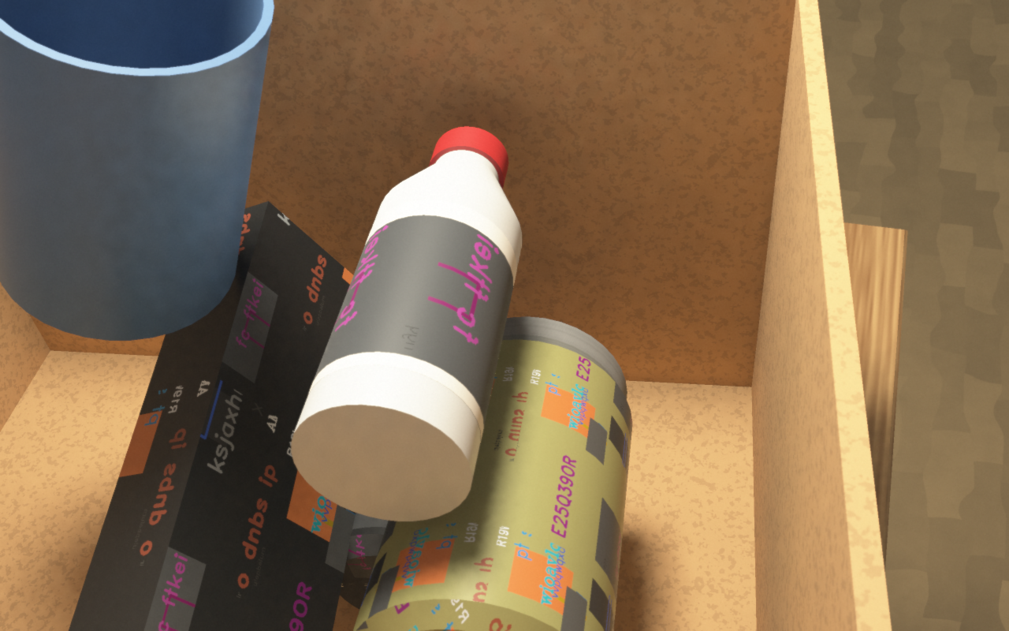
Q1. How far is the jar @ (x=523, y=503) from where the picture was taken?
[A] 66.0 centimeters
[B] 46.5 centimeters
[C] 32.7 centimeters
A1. C

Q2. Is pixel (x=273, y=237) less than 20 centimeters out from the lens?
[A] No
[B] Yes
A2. A

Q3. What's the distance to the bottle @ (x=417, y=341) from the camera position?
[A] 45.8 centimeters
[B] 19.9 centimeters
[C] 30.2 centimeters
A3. C

